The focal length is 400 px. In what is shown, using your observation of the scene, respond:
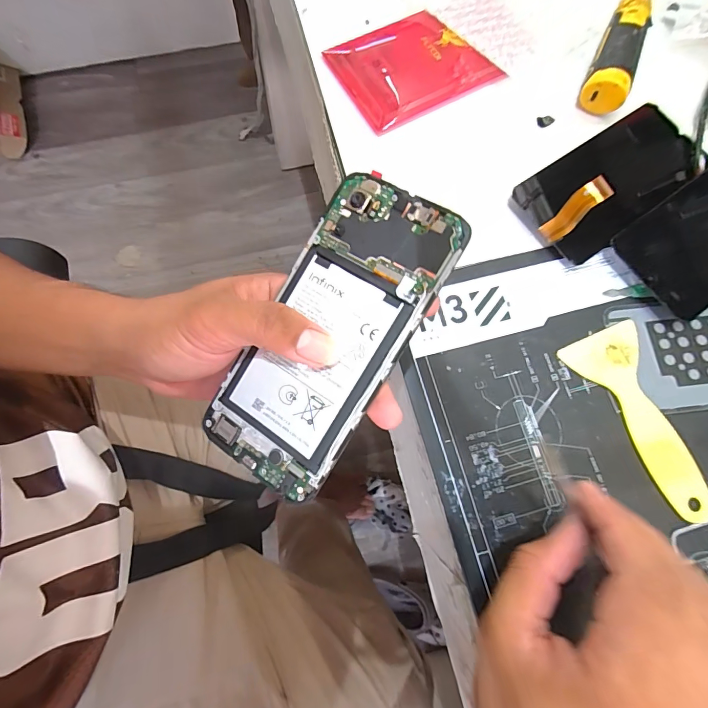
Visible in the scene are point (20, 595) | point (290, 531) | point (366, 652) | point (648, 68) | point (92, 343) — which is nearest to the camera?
point (92, 343)

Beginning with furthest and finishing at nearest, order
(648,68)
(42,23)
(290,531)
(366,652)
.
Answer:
1. (42,23)
2. (290,531)
3. (366,652)
4. (648,68)

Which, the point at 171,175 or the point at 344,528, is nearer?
the point at 344,528

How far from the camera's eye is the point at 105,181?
1.08 meters

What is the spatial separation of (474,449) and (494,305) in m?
0.10

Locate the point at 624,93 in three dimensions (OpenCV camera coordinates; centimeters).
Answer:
(20.0, -19.3, 29.1)

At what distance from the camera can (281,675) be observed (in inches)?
15.68

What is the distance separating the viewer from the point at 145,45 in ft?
3.70

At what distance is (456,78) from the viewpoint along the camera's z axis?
0.30 metres

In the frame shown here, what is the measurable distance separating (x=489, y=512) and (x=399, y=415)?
0.326 ft

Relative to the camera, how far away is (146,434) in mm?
407

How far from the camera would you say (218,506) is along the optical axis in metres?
0.51

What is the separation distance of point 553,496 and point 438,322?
127 mm

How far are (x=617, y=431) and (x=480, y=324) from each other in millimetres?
108

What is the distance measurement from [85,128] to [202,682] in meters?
1.34

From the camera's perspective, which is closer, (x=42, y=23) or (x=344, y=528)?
(x=344, y=528)

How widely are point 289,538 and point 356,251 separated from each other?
1.968 ft

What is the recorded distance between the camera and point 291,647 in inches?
16.38

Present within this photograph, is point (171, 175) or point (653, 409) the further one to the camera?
point (171, 175)

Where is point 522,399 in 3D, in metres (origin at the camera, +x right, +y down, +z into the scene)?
(0.108, 0.028, 0.258)

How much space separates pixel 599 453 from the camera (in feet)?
0.83

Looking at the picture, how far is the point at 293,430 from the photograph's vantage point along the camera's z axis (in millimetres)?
199

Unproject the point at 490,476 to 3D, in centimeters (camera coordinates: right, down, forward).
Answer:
(8.3, 7.4, 24.7)
